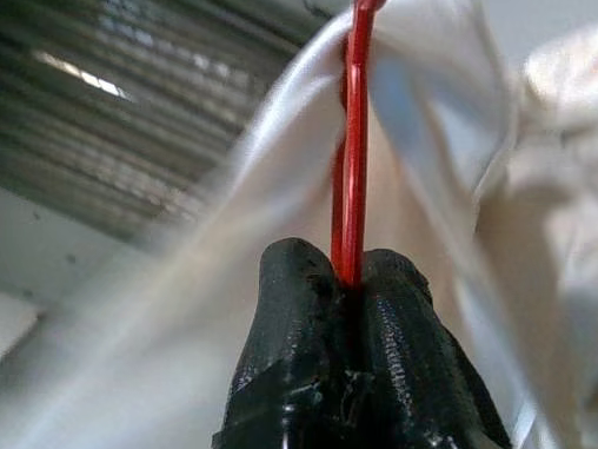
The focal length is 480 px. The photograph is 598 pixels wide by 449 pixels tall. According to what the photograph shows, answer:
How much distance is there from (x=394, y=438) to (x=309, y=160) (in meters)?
0.074

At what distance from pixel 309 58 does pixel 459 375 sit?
80mm

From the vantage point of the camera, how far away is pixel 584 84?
8.96 inches

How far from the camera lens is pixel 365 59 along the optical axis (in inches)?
3.83

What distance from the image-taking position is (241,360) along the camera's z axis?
6.9 centimetres

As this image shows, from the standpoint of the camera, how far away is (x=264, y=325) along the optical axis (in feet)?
0.225

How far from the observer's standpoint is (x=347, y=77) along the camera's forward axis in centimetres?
9.7

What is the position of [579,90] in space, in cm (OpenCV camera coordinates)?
(13.5, -6.5, 22.8)

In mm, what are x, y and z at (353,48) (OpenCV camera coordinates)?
(11, -36, 98)

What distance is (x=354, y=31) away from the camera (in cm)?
9.8

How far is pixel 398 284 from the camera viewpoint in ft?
0.256

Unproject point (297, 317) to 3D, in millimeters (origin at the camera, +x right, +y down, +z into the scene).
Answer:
(0, 13, 66)

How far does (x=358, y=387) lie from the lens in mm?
61

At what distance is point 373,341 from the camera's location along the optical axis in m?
0.068

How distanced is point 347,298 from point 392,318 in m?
0.013
